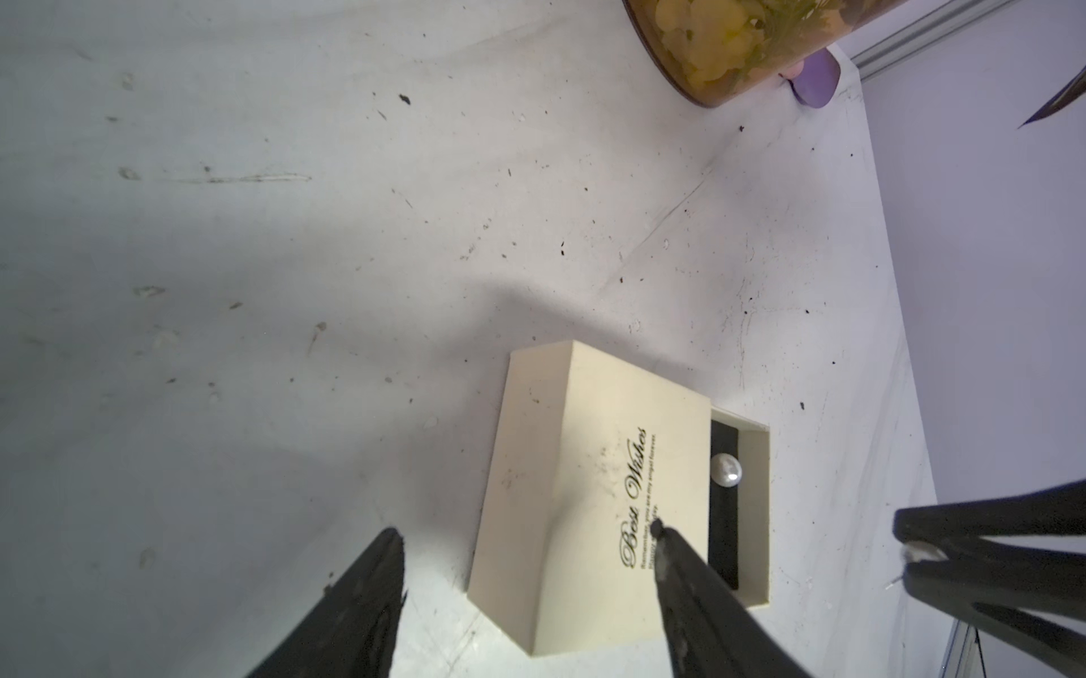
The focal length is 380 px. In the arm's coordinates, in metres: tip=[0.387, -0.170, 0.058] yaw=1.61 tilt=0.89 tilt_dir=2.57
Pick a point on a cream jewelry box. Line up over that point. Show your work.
Cream jewelry box: pixel (601, 446)
Spot straight below the gripper: (464, 518)
Gap right in the picture ≈ 0.029 m
Gap up in the picture ≈ 0.023 m
Picture right, in the arm's axes = (cos(yaw), sin(yaw)) = (cos(1.61), sin(1.61)) = (-0.039, 0.999)
Picture up, in the arm's axes = (-sin(yaw), cos(yaw)) = (-0.999, -0.039)
Move = gap right × picture right + gap up × picture up = 0.029 × (-0.039, 0.999) + 0.023 × (-0.999, -0.039) = (-0.024, 0.028) m
New position = tip + move = (0.387, -0.170) + (-0.024, 0.028) = (0.363, -0.142) m
Distance to move = √((-0.024)² + 0.028²) = 0.037 m
Lined up before moving (within 0.02 m)? 0.037 ≥ 0.02, so no
